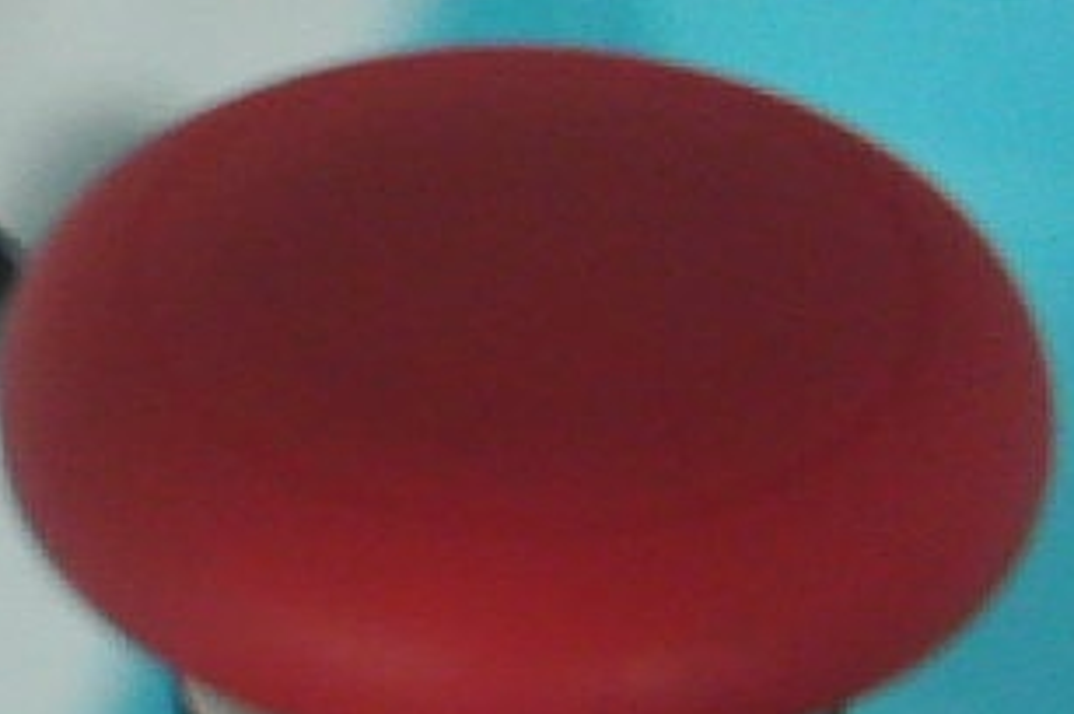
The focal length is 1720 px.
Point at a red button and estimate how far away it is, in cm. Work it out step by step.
Location: (484, 400)
Opposite edges: (1, 404), (1047, 404)
Apparent size = 1047 - 1 = 1046 px
Physical size ≈ 4.1 cm
Depth = focal length * physical size / apparent size = 1720 * 4.1 / 1046 = 6.7 cm
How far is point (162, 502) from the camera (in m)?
0.062
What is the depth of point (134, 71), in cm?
35.8
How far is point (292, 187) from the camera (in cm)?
7.4
